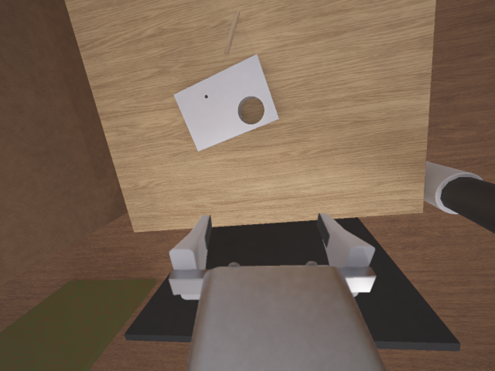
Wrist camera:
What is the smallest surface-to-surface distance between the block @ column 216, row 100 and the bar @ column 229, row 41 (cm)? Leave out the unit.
3.5

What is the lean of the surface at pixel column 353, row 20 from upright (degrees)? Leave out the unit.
90

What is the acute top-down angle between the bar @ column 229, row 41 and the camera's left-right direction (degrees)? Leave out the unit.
71

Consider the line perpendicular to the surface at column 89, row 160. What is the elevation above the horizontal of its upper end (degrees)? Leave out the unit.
0

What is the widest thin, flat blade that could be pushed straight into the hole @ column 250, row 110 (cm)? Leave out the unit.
5.5

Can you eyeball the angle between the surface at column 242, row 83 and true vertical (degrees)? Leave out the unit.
90

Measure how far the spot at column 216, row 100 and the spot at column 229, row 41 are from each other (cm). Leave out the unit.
12.6

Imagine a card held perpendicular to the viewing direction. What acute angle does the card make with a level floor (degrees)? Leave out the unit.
18

